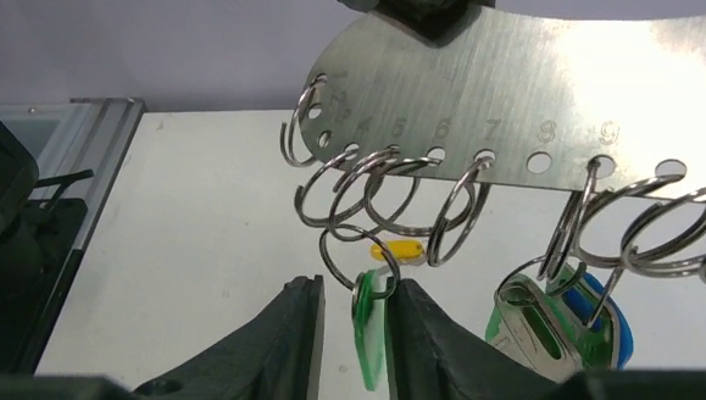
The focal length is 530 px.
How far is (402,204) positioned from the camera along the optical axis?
0.51 meters

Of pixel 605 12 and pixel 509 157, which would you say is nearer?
pixel 509 157

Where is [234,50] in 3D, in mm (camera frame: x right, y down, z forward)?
(-140, -177, 642)

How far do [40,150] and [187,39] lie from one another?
0.21m

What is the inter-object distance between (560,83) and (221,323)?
39.6 cm

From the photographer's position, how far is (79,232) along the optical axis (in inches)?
20.28

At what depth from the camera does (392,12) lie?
12.1 cm

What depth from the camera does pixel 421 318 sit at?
0.340 feet

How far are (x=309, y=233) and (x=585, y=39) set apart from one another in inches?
17.17

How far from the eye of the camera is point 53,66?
65.0cm

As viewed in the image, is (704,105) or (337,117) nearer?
(704,105)

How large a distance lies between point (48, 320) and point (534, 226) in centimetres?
45.1

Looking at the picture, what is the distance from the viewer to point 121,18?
2.007 ft

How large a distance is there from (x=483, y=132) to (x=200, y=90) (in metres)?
0.63

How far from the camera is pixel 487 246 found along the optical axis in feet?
1.66

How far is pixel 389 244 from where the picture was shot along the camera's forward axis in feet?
1.63

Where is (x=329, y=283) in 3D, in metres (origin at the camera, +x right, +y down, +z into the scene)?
(-0.020, 0.075, 0.471)

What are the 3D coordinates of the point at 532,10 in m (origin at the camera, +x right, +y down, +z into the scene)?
(0.209, -0.220, 0.619)

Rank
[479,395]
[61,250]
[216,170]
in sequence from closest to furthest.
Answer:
[479,395], [61,250], [216,170]

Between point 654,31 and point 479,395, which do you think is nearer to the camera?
point 479,395

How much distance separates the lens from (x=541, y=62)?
0.10 m

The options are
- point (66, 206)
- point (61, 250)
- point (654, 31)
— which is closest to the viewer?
point (654, 31)

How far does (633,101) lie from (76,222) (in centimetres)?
53.7
